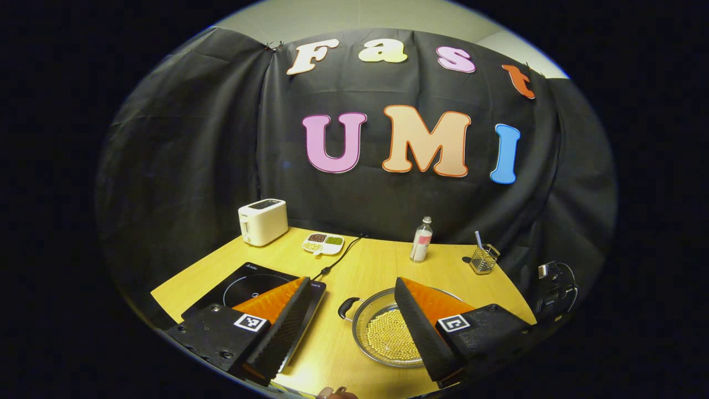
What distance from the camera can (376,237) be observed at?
80.0 cm

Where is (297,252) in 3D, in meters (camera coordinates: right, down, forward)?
(-0.216, 0.206, 0.614)

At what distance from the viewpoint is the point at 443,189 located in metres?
0.641

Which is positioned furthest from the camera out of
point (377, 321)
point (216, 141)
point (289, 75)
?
point (289, 75)

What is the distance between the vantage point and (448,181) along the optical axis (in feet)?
2.045

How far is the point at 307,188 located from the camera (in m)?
0.841

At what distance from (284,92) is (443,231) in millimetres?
1103

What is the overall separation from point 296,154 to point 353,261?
606 mm

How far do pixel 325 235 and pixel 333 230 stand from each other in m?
0.134

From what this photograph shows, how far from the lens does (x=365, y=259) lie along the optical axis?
59.3 centimetres

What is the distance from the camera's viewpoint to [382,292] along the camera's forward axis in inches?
13.41

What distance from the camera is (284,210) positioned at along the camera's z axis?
74.2 cm

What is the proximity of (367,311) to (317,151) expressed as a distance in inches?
28.24

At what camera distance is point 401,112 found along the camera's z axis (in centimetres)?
58.6

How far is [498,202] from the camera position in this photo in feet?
1.926

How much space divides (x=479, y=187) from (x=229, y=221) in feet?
3.757

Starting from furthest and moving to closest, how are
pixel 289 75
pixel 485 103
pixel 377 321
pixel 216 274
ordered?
pixel 289 75 → pixel 485 103 → pixel 216 274 → pixel 377 321

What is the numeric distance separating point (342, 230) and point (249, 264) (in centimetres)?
49.5

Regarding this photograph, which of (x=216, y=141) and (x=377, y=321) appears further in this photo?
(x=216, y=141)

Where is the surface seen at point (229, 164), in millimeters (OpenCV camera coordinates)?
(-594, -209, 669)

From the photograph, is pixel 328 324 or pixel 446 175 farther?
pixel 446 175

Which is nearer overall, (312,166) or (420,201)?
(420,201)

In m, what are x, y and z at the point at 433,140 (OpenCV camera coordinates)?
(0.298, -0.271, 0.584)
